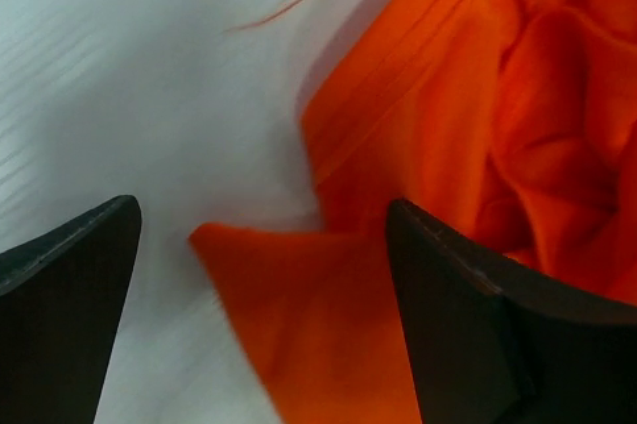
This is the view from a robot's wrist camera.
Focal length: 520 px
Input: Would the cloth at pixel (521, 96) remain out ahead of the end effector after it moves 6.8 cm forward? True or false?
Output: False.
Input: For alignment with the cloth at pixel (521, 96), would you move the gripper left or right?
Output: Right.
